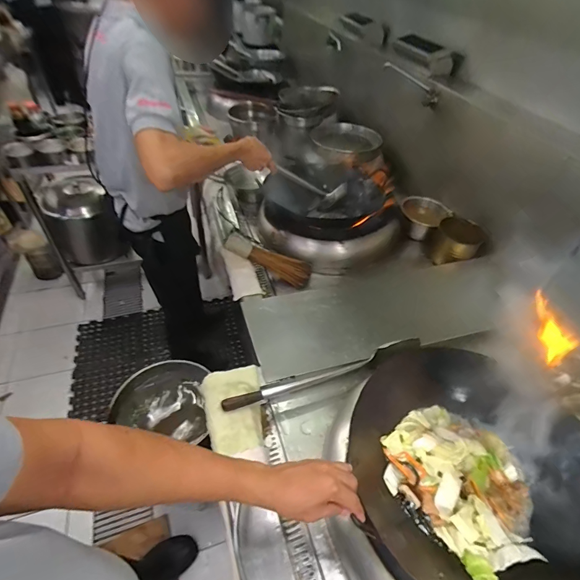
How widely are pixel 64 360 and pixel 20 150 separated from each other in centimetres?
95.4

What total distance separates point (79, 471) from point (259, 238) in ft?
3.244

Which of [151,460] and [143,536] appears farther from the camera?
[143,536]

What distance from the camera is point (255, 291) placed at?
1095 mm

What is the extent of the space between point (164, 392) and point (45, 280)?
1405 millimetres

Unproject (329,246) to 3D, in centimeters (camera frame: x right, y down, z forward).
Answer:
(13.3, -14.4, 119.0)

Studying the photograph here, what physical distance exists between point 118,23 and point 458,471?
1163 millimetres

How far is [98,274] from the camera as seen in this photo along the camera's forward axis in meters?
2.036

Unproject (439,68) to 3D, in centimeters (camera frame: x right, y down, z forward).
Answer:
(56.2, -83.1, 133.7)

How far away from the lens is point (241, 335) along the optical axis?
5.886ft

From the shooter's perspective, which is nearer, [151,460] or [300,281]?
[151,460]

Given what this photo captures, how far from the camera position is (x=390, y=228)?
1.228 meters

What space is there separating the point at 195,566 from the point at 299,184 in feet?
4.258

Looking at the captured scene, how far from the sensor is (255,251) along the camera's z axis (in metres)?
1.136

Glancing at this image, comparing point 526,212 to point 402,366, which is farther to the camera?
point 526,212

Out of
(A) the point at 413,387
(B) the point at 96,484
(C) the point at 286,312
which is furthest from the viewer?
(C) the point at 286,312

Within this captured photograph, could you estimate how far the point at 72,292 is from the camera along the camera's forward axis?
1.988 meters

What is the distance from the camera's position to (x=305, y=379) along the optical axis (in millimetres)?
851

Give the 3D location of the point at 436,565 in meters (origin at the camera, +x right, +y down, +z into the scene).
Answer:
(0.230, 0.432, 0.560)

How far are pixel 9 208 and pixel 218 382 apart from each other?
6.933ft

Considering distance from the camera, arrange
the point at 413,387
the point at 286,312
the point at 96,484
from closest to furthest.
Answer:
the point at 96,484 → the point at 413,387 → the point at 286,312

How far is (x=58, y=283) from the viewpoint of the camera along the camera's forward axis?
2000 millimetres

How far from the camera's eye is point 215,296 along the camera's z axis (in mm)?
2070
